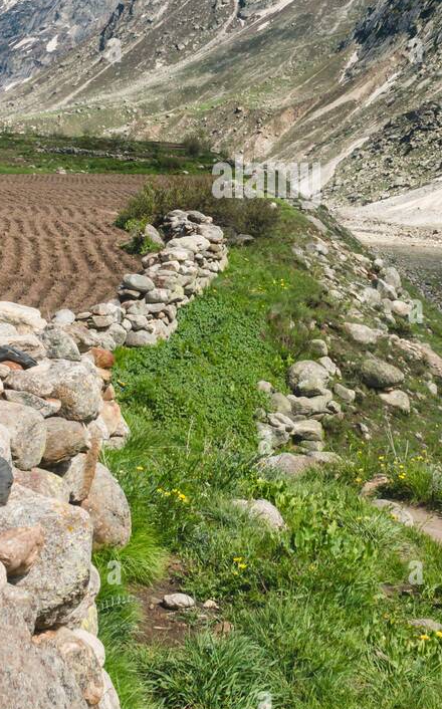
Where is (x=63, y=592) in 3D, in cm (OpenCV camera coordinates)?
(-90, 133, 426)

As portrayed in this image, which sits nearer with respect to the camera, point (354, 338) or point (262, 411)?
point (262, 411)

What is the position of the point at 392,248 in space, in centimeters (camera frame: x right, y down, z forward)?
(1125, -696, 4257)

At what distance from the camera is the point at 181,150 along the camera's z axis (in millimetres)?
74432

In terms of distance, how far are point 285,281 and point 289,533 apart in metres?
8.73

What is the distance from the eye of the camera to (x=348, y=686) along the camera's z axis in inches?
202

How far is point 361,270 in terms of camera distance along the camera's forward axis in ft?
61.7

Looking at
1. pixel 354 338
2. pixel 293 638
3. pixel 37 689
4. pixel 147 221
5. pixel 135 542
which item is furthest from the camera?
pixel 147 221

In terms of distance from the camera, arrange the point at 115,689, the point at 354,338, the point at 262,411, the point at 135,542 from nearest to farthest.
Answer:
1. the point at 115,689
2. the point at 135,542
3. the point at 262,411
4. the point at 354,338

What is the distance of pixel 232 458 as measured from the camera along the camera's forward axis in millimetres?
8911

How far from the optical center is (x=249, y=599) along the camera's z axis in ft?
20.4

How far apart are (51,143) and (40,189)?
46.8 m

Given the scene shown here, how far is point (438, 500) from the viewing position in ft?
30.6

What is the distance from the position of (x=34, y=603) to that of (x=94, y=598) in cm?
134

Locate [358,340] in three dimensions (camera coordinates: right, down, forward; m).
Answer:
(2.87, -0.32, 13.93)

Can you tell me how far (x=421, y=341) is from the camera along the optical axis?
623 inches

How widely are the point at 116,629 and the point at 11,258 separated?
1320 cm

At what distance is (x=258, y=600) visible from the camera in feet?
20.1

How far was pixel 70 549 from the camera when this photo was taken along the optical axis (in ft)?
14.3

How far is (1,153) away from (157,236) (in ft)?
169

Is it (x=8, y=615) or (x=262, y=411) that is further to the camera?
(x=262, y=411)

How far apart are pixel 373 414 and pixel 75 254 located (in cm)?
888

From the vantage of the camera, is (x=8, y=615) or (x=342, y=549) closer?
(x=8, y=615)
